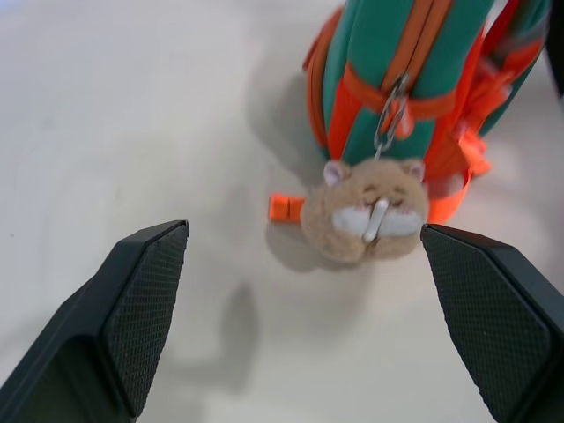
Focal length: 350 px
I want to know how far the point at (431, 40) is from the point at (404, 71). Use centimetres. 1.7 centimetres.
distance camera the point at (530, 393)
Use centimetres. 6.1 centimetres.
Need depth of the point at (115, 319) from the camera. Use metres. 0.061 metres.
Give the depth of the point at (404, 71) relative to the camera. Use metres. 0.160 metres.
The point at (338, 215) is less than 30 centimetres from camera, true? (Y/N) Y.
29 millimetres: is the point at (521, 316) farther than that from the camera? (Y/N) Y.
